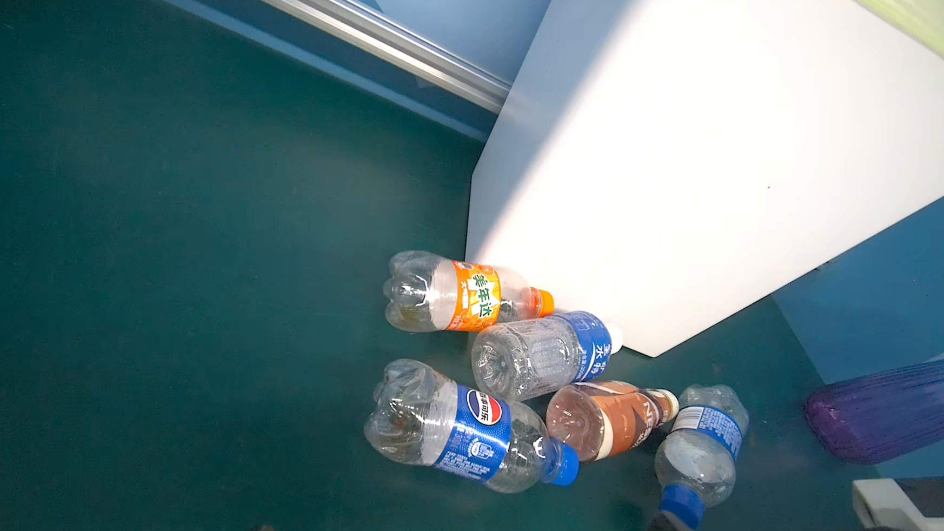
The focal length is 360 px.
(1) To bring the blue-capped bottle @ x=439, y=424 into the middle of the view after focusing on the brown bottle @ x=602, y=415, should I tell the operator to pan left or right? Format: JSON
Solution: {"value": "left"}
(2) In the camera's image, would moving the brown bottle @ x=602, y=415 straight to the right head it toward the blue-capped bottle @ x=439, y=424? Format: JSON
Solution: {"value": "no"}
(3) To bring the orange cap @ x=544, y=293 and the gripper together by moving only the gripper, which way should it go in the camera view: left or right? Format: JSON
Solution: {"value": "right"}
